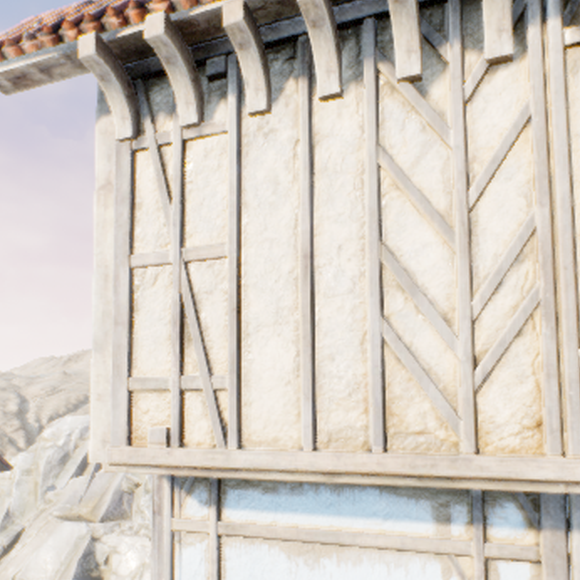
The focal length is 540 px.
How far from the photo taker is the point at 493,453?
9.45 ft

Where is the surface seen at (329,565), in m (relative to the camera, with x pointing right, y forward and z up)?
(0.29, 3.67, -2.01)

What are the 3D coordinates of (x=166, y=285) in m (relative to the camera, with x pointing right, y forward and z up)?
(-0.88, 3.93, 0.01)

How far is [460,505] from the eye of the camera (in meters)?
3.42

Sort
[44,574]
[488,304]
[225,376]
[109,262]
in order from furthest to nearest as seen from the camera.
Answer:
[44,574], [109,262], [225,376], [488,304]

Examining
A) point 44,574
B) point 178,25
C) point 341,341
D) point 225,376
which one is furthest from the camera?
point 44,574

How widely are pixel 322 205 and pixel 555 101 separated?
1446 millimetres

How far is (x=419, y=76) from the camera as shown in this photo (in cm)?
342

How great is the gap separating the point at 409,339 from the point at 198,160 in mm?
2006

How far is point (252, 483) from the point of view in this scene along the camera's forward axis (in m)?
4.01

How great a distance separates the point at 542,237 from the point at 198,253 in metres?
2.21

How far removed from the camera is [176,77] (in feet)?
13.0

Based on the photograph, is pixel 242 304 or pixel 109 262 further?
pixel 109 262

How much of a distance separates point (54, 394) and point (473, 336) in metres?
64.5

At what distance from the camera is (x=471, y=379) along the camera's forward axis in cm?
297

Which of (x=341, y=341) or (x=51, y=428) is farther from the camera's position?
(x=51, y=428)

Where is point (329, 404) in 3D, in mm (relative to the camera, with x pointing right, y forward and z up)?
(250, 3296, -734)

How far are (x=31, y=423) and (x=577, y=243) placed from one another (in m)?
57.3

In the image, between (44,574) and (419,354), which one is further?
(44,574)

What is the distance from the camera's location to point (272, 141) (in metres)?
3.80

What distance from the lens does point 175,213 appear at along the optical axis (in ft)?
13.0

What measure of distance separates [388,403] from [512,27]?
2.30 m

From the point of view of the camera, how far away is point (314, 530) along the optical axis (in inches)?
147
